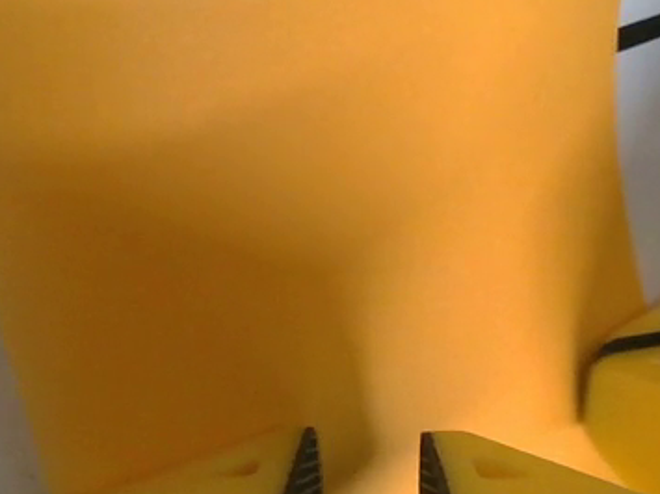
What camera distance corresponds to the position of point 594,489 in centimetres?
7.4

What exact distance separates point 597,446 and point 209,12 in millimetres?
92

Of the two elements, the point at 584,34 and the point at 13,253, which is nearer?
the point at 13,253

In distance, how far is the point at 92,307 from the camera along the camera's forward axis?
0.267 feet

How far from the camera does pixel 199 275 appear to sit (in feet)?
0.28

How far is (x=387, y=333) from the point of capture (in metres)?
0.10

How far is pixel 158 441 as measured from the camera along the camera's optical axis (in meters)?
0.09

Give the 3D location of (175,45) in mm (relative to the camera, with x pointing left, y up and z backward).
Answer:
(17, 23, -82)

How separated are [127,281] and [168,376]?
12 mm

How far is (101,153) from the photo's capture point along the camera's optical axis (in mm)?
80

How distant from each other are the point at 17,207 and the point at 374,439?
0.182 feet

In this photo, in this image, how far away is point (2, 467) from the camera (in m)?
0.08

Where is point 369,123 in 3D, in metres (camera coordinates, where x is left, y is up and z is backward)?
(-0.005, 0.016, -0.096)

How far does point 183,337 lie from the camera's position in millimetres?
87

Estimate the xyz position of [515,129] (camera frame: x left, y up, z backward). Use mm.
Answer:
(-28, 18, -109)

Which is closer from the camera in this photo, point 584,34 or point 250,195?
point 250,195

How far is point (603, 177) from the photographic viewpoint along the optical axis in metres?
0.12

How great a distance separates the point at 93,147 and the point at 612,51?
0.277 feet

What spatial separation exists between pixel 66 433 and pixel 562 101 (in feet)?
0.28

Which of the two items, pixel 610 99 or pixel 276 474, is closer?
pixel 276 474

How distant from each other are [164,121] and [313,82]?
20mm
